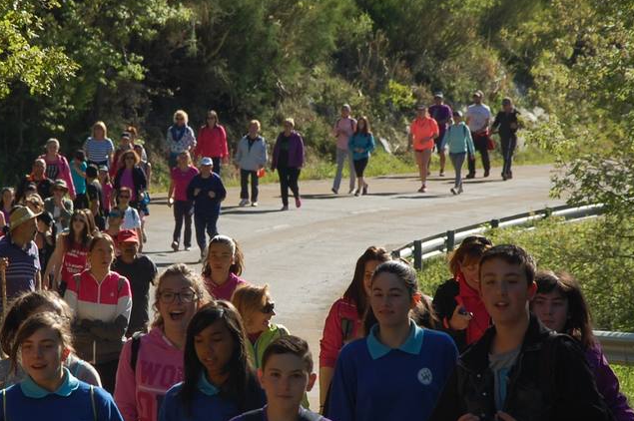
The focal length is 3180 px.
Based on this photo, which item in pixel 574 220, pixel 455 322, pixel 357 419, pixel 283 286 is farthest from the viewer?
pixel 574 220

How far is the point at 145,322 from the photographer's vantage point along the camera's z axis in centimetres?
3006

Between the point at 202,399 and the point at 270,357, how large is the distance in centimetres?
121

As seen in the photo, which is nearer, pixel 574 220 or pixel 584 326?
pixel 584 326

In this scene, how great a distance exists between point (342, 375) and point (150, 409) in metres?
1.85

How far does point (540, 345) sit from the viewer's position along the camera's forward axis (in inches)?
473

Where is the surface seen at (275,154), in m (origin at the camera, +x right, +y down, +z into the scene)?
(-0.93, -1.25, 70.69)

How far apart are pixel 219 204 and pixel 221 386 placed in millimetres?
41110

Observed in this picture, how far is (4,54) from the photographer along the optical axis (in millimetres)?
33140

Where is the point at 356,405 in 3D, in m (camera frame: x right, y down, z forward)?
(0.17, 0.82, 13.38)

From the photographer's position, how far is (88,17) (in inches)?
3065

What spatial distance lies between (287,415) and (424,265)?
46841 mm

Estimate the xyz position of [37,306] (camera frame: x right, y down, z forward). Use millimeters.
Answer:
(-1209, 416, 13717)

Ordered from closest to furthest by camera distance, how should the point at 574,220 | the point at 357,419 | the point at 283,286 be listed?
the point at 357,419
the point at 283,286
the point at 574,220

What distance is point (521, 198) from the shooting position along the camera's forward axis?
78572 mm

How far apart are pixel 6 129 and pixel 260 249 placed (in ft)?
71.9

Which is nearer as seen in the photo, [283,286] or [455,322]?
[455,322]

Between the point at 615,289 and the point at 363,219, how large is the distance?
17477 millimetres

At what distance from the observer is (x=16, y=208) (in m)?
33.1

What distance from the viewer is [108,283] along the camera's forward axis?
2332 centimetres

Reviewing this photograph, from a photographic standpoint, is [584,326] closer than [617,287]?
Yes

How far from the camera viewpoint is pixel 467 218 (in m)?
69.7

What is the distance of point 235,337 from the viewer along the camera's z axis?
1317 centimetres
